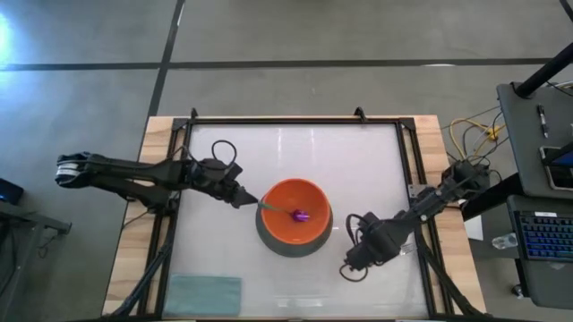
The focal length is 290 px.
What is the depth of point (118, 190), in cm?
81.0
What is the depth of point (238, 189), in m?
0.77
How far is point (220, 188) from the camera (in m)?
0.81
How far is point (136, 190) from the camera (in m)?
0.86
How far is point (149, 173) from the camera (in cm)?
72.9
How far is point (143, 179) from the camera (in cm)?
74.0
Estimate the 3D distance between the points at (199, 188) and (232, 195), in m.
0.09
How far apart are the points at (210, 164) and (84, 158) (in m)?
0.33
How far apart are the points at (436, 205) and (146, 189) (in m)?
0.81
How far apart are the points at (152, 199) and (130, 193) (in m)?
0.07
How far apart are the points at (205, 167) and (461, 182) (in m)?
0.62
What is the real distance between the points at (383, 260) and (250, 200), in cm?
40.3
